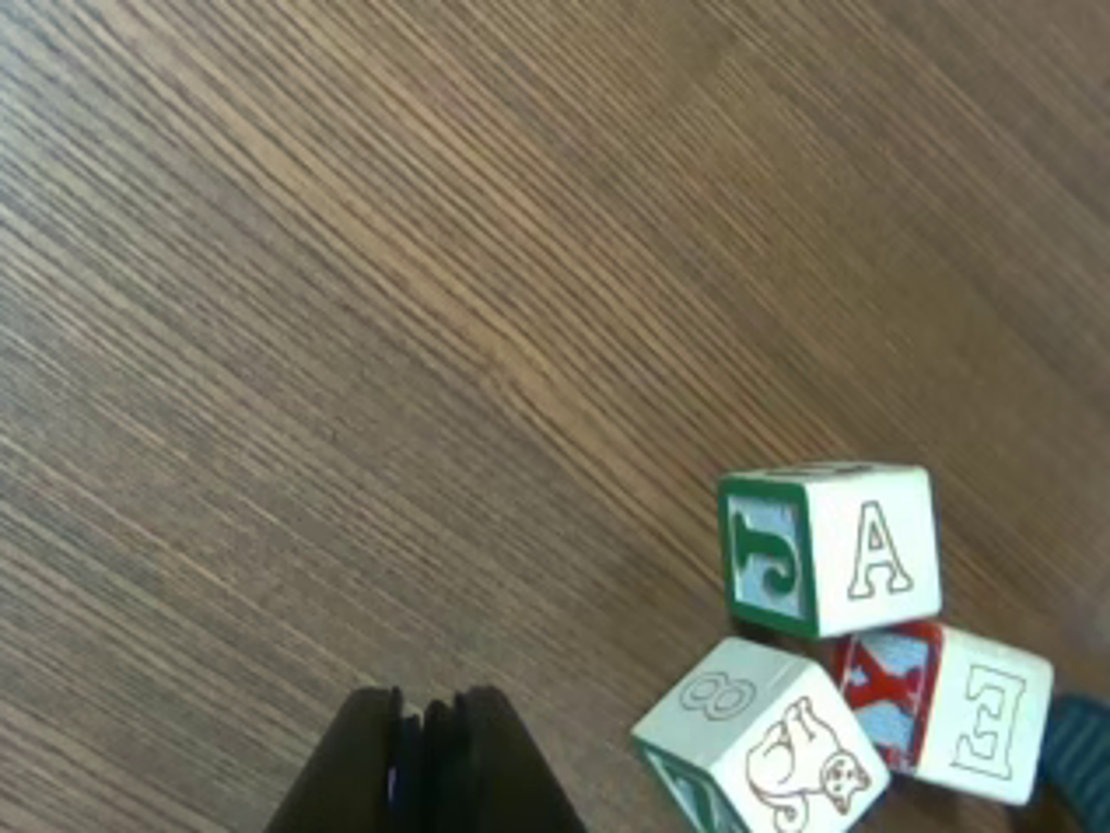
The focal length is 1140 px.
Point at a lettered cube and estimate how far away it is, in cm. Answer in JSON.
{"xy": [831, 523], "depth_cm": 21.5}
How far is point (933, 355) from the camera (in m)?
0.27
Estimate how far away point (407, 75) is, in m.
0.22
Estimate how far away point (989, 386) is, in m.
0.27
